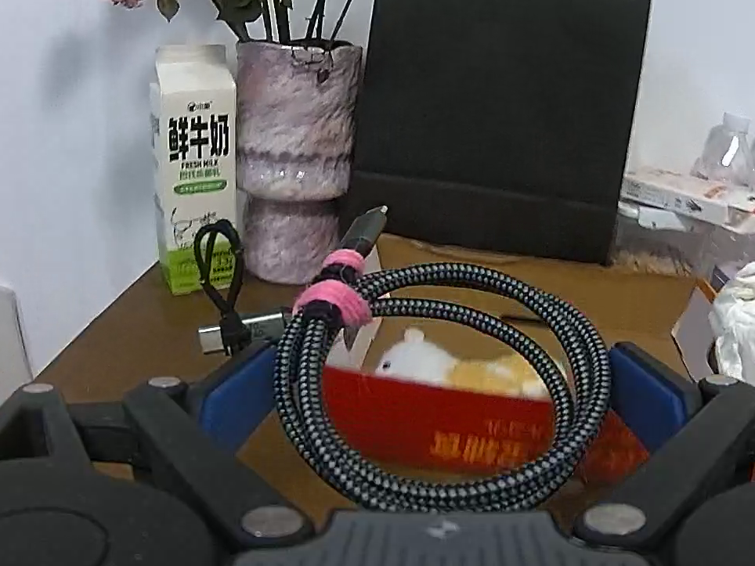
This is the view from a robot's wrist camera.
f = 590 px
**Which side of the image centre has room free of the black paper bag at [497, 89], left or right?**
Left

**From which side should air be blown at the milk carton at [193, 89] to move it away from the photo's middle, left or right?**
Right

